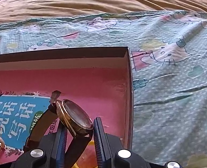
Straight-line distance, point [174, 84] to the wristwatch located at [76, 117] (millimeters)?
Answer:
around 158mm
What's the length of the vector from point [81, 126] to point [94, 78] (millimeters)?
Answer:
around 137mm
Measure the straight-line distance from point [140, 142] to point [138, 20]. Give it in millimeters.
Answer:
around 291mm
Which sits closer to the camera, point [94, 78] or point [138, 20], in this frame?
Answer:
point [94, 78]
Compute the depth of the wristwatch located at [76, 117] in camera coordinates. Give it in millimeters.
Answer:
around 108mm
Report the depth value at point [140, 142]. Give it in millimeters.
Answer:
around 165mm
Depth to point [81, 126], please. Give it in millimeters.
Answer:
around 103mm
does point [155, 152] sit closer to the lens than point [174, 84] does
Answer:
yep
